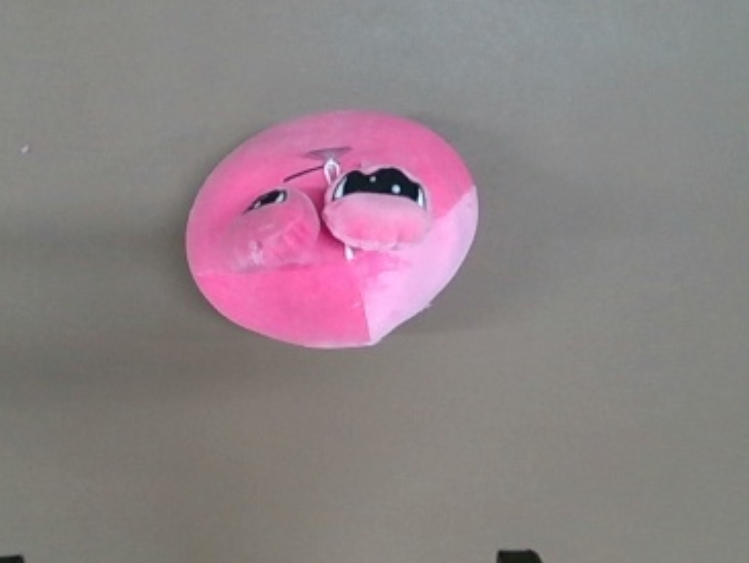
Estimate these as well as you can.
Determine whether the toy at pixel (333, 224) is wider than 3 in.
Yes
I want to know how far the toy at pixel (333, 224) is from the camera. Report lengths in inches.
16.4 in
